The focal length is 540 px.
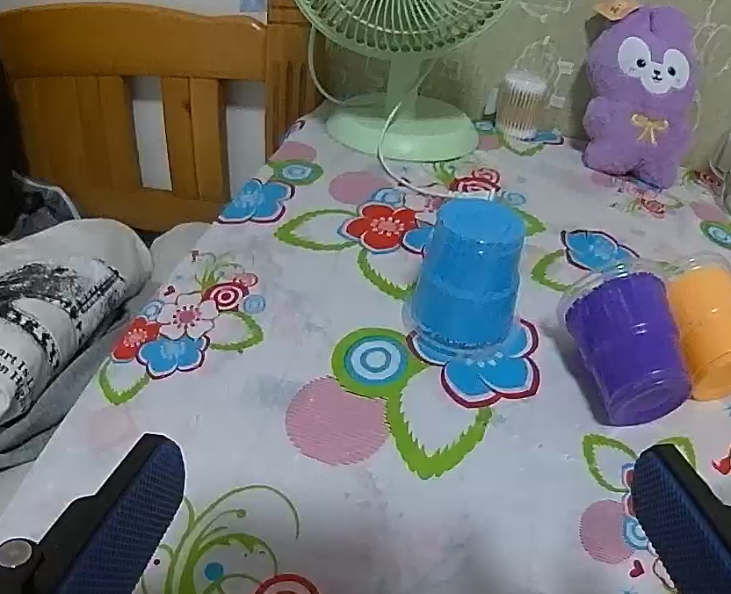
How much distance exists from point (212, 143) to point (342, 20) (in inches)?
14.20

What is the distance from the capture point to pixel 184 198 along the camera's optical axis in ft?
2.658

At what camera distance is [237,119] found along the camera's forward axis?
737 millimetres

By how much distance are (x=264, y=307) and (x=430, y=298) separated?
11.2cm

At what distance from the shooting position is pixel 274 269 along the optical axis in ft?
1.280

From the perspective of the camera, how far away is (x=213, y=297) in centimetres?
35.9

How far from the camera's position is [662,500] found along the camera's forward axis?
0.091 meters

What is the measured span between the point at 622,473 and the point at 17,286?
53.9cm

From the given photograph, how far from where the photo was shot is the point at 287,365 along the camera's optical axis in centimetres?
32.0

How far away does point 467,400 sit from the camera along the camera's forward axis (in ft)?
1.004

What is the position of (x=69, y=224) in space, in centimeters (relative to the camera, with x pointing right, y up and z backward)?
(-38.8, 9.2, -62.7)

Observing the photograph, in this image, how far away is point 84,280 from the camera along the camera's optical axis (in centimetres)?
52.0

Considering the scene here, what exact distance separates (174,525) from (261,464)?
5.6 centimetres

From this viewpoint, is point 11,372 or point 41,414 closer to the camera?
point 11,372

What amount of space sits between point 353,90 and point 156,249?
13.28 inches

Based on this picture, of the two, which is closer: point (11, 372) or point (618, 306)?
point (618, 306)

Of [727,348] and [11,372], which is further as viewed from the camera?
[11,372]

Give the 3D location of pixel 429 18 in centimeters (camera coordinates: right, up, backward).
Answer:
(5.3, 24.7, -43.1)

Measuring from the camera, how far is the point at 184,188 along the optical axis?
0.802 m

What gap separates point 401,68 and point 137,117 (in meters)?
0.449

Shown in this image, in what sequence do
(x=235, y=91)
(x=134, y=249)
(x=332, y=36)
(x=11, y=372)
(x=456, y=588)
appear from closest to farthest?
(x=456, y=588)
(x=11, y=372)
(x=332, y=36)
(x=134, y=249)
(x=235, y=91)

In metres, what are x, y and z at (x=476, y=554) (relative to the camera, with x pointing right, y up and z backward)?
(0.051, -0.122, -0.231)

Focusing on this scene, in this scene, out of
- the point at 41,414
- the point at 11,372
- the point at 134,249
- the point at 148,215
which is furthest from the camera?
the point at 148,215
